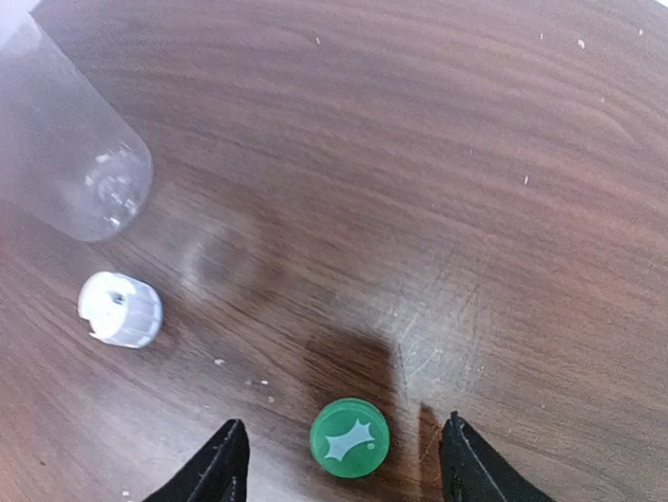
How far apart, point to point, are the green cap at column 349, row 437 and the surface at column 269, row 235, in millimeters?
92
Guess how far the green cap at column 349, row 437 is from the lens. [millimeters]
113
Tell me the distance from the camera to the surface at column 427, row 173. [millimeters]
158
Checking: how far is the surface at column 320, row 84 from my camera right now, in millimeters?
185
